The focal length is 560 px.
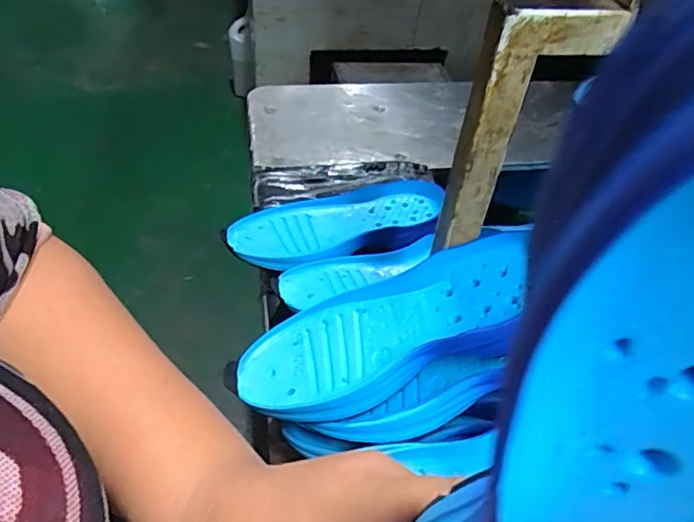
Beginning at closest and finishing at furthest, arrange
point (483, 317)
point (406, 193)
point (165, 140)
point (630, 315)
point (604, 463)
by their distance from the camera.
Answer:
point (630, 315) < point (604, 463) < point (483, 317) < point (406, 193) < point (165, 140)

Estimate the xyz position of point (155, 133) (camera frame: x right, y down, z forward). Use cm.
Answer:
(-69.1, -46.0, 200.1)

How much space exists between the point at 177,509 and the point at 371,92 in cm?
77.0

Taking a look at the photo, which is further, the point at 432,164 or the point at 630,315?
the point at 432,164

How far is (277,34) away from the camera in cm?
146.8

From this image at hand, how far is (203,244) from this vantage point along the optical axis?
1.677 meters

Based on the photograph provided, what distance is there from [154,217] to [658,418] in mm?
1821

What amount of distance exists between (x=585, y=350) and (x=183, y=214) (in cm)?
172.5

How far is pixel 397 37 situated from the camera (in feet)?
5.111

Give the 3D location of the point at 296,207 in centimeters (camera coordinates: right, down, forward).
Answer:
(-5.9, -6.2, 64.1)

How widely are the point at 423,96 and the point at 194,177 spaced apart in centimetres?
105.2

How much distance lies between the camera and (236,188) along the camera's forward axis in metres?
1.676

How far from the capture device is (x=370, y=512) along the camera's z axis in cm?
17.7

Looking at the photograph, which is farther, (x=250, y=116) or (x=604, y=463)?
(x=250, y=116)

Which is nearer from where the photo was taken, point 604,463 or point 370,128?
point 604,463

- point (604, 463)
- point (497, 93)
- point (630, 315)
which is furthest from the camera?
point (497, 93)

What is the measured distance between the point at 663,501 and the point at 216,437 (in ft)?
0.602

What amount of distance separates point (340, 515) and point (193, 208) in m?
1.611

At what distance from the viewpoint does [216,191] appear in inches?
66.41

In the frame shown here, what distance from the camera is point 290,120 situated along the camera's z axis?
81.1cm

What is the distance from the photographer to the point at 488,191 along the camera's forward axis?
1.271 ft

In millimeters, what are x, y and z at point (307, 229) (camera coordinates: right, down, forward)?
(-44, -35, 615)

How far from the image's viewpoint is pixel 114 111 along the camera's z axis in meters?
2.080
